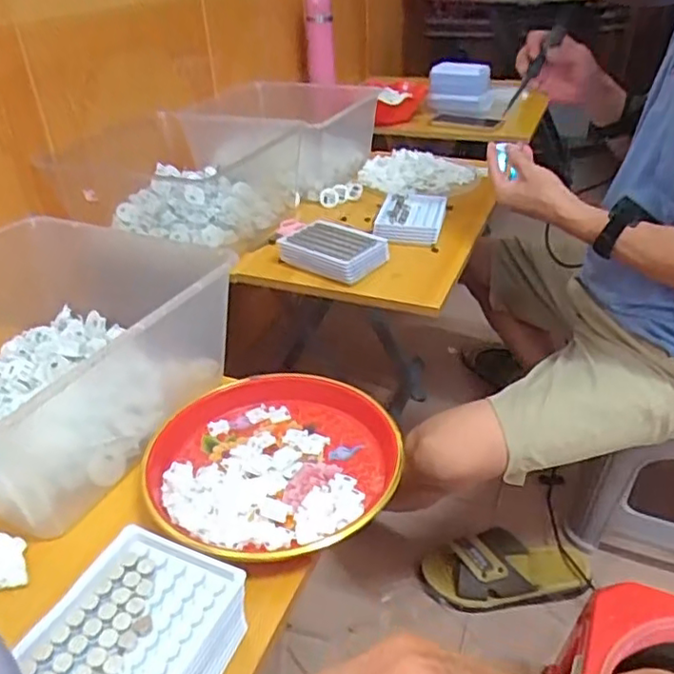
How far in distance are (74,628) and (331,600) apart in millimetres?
666

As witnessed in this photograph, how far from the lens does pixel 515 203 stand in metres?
0.845

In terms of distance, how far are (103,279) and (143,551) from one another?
0.382m

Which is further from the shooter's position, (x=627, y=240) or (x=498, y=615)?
(x=498, y=615)

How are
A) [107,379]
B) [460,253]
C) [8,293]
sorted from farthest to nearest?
[460,253]
[8,293]
[107,379]

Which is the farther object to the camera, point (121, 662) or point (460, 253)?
point (460, 253)

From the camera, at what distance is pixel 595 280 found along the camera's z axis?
882 mm

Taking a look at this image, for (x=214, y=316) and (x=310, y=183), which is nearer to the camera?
(x=214, y=316)

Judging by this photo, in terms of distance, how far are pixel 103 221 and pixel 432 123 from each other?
30.89 inches

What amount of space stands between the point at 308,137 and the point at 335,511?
2.395 feet

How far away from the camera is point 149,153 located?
1.008 metres

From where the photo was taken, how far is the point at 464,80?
4.430ft

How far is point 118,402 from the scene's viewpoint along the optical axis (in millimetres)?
599

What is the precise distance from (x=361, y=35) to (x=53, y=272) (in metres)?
1.368

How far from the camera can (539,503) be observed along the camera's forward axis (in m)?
1.143

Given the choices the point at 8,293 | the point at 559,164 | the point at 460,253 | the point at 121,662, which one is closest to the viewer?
the point at 121,662

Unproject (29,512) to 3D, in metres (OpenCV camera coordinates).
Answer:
(-0.244, 0.140, 0.490)

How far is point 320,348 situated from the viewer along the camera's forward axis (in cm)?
135.5

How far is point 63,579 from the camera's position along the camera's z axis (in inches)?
18.60

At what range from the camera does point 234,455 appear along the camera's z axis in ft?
1.844

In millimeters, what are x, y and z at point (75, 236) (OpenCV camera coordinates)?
(-284, -109, 671)

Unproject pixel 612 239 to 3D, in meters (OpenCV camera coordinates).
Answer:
(0.340, -0.120, 0.759)

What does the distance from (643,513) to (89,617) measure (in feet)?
2.859
